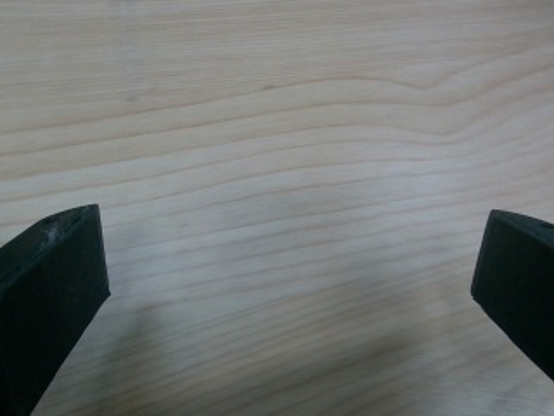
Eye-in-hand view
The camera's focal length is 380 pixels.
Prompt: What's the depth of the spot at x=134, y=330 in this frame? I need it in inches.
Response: ~4.0 in

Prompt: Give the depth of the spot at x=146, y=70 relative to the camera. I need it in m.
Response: ~0.154 m

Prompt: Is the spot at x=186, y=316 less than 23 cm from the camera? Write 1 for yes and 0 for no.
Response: 1

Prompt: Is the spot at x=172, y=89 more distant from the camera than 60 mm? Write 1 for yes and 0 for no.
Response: 1

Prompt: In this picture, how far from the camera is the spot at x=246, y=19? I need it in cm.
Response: ~17.5 cm

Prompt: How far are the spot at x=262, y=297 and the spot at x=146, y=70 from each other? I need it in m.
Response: ~0.107 m

